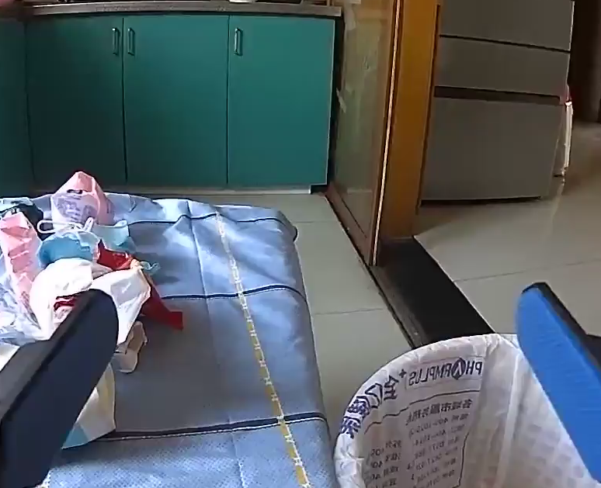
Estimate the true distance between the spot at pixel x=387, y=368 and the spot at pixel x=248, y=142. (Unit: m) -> Around 1.618 m.
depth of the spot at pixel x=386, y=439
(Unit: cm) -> Roughly 36.8 cm.
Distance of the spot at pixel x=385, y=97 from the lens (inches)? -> About 49.9 in from the camera.
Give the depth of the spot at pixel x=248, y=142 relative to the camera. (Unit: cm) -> About 188.8 cm from the camera.
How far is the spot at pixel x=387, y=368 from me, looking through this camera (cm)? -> 37.7 cm.
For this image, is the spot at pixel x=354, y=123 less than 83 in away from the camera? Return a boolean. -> true
